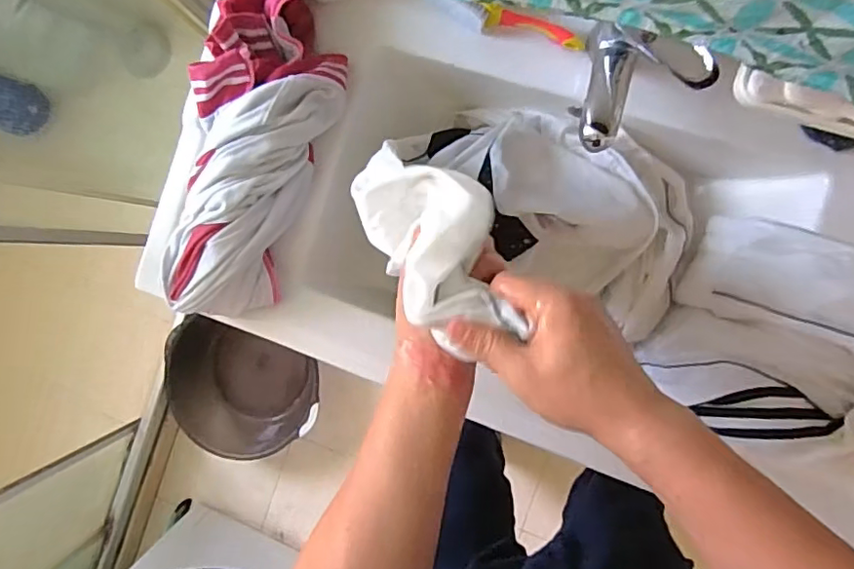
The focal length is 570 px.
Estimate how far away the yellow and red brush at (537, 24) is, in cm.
58.1
